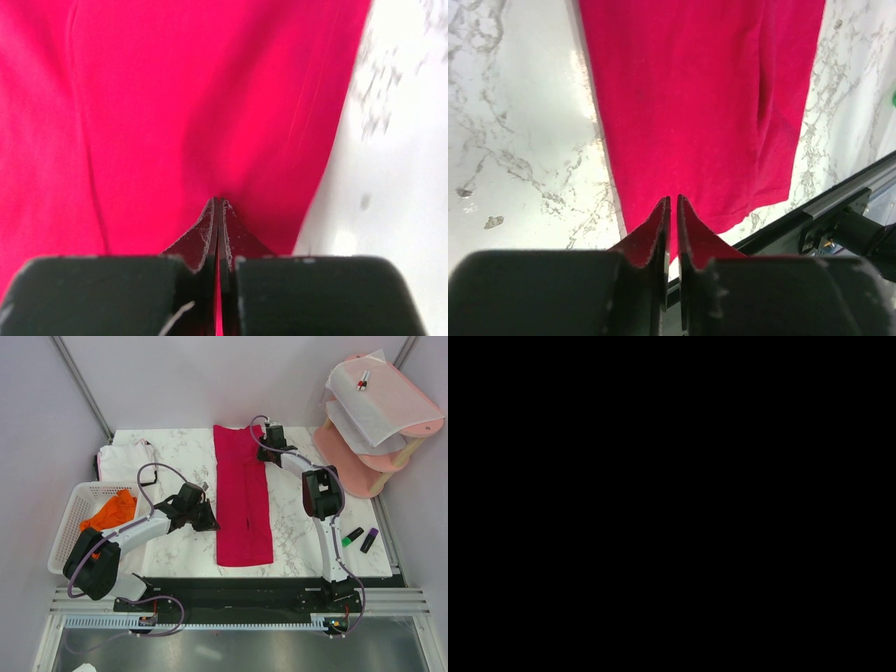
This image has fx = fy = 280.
Q1. what depth is the shirt located at (x=693, y=91) at
1) 9.1 cm
2) 19.9 cm
A1. 2)

Q2. What's the depth of the surface at (x=559, y=49) in this frame?
1) 14.6 cm
2) 23.2 cm
3) 36.7 cm
4) 58.2 cm
A2. 1)

Q3. Say which is nearer to the lens: the surface at (x=468, y=181) or the surface at (x=878, y=237).
1) the surface at (x=878, y=237)
2) the surface at (x=468, y=181)
A3. 2)

Q4. Let me know the depth of the surface at (x=860, y=125).
1) 39.2 cm
2) 9.2 cm
3) 19.0 cm
4) 4.5 cm
A4. 1)

